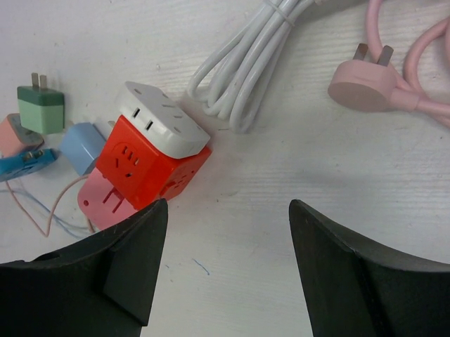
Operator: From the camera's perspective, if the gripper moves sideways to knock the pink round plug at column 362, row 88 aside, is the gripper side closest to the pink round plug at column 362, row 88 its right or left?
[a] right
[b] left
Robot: [a] right
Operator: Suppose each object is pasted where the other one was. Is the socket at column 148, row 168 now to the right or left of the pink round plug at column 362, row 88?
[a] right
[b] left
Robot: [a] right
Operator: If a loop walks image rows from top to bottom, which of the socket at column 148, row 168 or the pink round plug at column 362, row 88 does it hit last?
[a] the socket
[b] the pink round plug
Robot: [a] the socket
